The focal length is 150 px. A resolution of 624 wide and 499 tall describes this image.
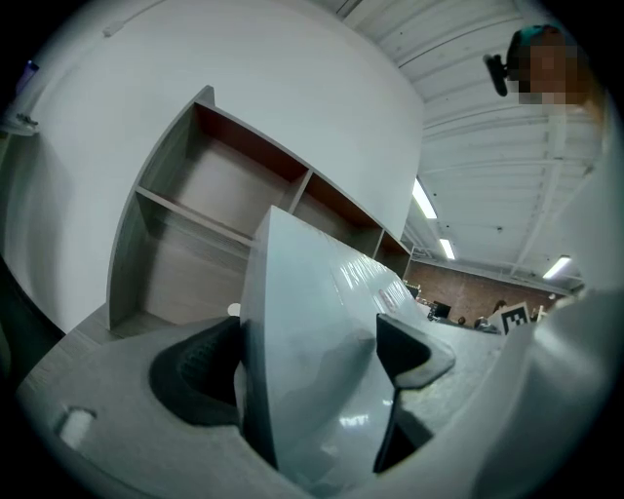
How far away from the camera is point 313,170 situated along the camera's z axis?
1.046 feet

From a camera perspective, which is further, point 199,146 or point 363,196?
point 363,196

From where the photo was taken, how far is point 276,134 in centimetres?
38.1

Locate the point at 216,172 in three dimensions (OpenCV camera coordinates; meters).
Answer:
(-0.257, -0.206, 0.331)

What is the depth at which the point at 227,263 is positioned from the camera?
1.236 feet

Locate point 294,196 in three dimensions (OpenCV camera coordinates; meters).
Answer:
(-0.039, -0.115, 0.314)

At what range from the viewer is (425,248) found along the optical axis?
4023 mm

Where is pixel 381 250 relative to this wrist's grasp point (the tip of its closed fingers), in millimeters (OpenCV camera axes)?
(324, -41, 559)

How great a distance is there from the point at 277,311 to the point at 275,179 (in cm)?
41.9

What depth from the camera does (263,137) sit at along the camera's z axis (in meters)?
0.258

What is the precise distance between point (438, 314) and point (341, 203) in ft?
14.339

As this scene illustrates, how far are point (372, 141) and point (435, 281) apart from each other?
559.0 cm

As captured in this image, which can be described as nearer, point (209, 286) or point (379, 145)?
point (209, 286)

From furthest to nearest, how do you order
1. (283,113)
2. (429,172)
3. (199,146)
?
(429,172), (283,113), (199,146)

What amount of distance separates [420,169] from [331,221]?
87.63 inches

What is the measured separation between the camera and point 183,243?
314mm

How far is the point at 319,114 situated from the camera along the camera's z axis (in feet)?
1.414

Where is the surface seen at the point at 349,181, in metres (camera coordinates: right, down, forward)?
(0.143, -0.258, 0.532)

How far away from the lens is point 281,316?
7.5cm

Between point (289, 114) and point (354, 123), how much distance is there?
29.9cm

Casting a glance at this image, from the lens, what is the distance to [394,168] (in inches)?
25.90

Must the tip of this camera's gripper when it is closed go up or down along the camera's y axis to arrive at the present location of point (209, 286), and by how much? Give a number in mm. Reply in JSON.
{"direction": "down", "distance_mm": 53}

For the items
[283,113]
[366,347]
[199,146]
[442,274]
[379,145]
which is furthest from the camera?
[442,274]

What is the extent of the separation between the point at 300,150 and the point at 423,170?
227.6 centimetres

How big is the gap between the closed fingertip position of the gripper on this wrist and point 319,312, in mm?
20

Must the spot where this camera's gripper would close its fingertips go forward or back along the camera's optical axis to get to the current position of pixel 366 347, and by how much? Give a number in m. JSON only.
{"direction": "back", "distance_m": 0.018}

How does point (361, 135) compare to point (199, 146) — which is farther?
point (361, 135)
